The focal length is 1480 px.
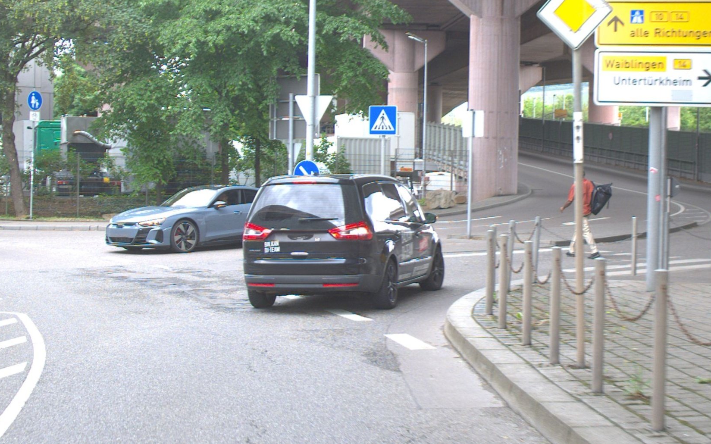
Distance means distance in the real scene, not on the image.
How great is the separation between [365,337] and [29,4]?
3070cm

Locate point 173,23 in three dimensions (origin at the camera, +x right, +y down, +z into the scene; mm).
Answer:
(-5617, -6096, 45616)

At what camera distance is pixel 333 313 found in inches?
730

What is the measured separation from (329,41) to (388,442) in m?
36.3

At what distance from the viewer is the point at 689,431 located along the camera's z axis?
858cm

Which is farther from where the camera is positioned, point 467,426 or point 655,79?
point 655,79

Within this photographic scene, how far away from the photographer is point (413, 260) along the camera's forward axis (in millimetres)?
19088

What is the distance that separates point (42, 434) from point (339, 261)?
8388 millimetres

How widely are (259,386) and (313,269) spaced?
6159 mm

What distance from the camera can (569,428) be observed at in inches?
345

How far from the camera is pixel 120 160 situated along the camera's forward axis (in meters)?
53.9

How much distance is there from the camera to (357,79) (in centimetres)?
4490

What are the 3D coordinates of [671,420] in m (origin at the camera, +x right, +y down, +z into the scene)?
(1.76, 1.10, 8.23)

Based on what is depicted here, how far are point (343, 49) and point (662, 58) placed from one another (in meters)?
28.7

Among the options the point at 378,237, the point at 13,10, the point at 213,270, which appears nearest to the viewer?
the point at 378,237

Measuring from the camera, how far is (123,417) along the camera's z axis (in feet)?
33.9

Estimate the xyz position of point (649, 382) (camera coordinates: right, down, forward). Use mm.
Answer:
(1886, 1021, 9476)

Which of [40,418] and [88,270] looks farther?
[88,270]

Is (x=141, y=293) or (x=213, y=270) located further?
(x=213, y=270)

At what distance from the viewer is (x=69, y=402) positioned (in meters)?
11.1

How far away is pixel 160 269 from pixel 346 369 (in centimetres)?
1376

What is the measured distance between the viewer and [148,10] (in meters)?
45.8

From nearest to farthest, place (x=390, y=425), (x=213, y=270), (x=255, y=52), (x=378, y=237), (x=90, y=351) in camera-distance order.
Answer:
(x=390, y=425) → (x=90, y=351) → (x=378, y=237) → (x=213, y=270) → (x=255, y=52)
